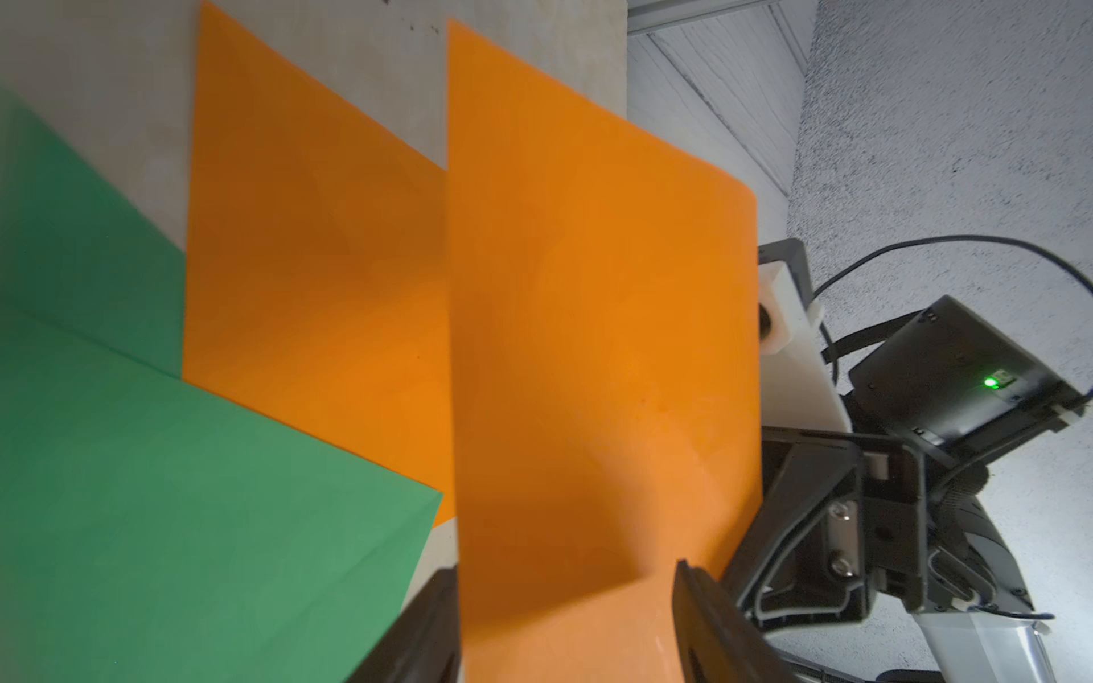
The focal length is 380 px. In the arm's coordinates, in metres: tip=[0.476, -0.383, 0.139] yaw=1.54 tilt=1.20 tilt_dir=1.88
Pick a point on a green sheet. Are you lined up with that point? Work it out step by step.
Green sheet: pixel (210, 548)
Where the gripper would land, going straight down: (268, 488)
Offset right in the image ≈ -0.019 m
Offset up in the image ≈ -0.012 m
Image right, in the arm's axes = (cos(yaw), sin(yaw)) = (cos(1.54), sin(1.54)) = (0.031, 1.000)
Image up, in the arm's axes = (-sin(yaw), cos(yaw)) = (-1.000, 0.031)
Move = offset right × image right + offset up × image up = -0.019 × (0.031, 1.000) + (-0.012) × (-1.000, 0.031) = (0.011, -0.019) m
Goal = tip + move = (0.476, -0.383) + (0.011, -0.019) = (0.487, -0.402) m
Distance to move = √(0.011² + (-0.019)²) = 0.022 m
Lined up (within 0.02 m)? 0.022 ≥ 0.02, so no
